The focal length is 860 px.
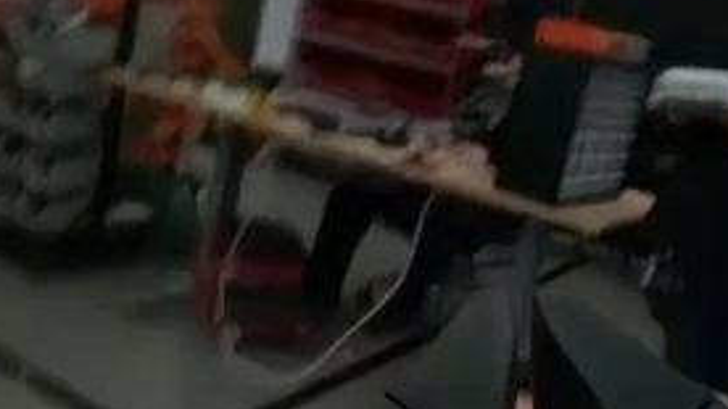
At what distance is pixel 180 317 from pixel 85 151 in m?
0.786

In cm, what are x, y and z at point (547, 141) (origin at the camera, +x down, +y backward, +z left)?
(-16.9, -223.9, -49.1)

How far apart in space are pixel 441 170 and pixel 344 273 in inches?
34.34

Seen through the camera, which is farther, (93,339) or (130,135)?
(130,135)

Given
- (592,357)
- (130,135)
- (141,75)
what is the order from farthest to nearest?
(130,135), (141,75), (592,357)

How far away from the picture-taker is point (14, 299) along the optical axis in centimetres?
303.5

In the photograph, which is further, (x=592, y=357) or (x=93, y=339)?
(x=93, y=339)

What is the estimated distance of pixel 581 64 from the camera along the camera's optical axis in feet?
7.157

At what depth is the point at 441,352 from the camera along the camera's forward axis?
0.084 m

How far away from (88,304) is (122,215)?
0.581m

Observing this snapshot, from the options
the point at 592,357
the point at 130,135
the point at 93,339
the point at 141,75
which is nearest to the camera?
the point at 592,357

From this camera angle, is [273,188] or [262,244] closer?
[262,244]

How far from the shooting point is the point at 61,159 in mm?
3335

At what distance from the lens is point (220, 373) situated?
2776 mm

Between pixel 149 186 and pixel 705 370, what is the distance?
2547mm

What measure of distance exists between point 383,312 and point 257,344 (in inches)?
20.01

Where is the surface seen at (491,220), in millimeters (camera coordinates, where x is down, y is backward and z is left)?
(58, -3127, -477)

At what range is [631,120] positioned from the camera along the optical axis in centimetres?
244.7

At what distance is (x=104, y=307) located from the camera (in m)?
3.123

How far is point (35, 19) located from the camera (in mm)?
3314

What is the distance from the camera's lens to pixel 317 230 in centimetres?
313.1

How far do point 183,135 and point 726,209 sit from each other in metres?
2.618

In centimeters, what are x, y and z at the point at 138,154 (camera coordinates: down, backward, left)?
(-20.6, -359.6, 90.8)
